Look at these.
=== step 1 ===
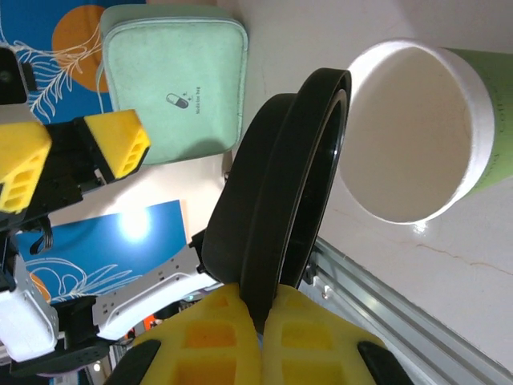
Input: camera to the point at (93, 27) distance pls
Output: 61.4 cm
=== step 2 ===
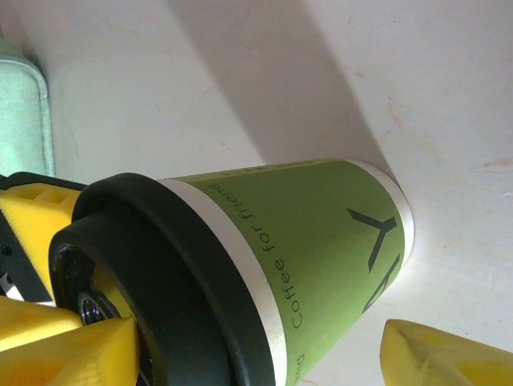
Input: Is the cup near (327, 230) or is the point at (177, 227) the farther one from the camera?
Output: the cup near (327, 230)
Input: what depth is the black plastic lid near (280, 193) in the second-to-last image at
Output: 6.8 cm
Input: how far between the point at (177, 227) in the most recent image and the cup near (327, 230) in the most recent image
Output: 4.9 cm
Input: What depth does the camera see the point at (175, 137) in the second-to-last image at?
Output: 57.8 cm
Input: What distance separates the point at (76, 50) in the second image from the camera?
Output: 37.7 cm
